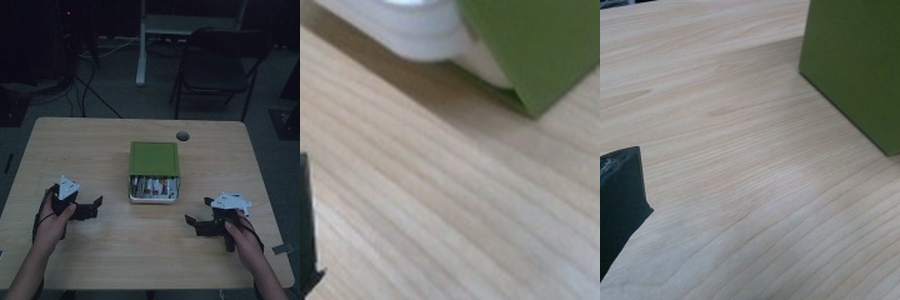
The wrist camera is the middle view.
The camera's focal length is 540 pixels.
The depth of the point at column 390, row 97 is 20.2 centimetres.
The range from the camera to the point at column 551, row 10 is 15.5 centimetres.
The depth of the point at column 539, row 189 is 16.6 centimetres.
